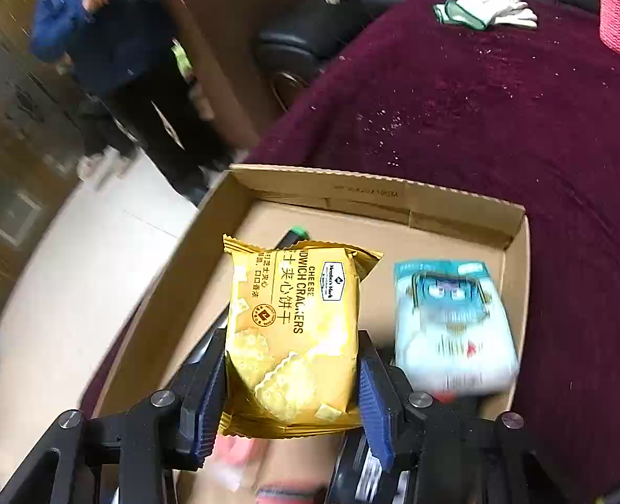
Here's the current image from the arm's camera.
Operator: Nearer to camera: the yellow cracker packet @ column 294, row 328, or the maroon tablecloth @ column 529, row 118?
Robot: yellow cracker packet
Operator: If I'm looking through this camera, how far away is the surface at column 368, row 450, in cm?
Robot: 10.3
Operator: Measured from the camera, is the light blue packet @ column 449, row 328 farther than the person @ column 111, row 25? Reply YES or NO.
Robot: NO
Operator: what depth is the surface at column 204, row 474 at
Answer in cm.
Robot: 15.3
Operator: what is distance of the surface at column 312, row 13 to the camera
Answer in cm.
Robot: 110.6
